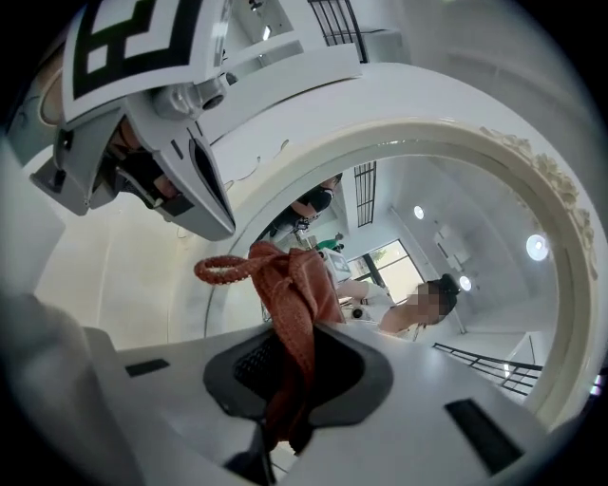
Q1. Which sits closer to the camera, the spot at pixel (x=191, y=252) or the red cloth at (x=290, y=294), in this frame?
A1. red cloth at (x=290, y=294)

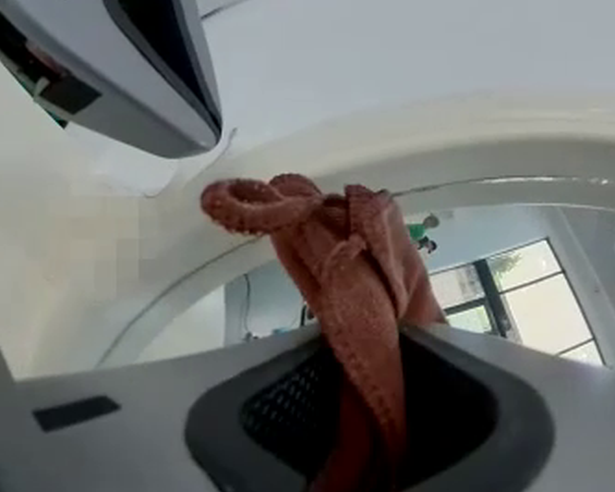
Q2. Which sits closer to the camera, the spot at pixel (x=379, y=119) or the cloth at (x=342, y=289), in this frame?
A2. cloth at (x=342, y=289)

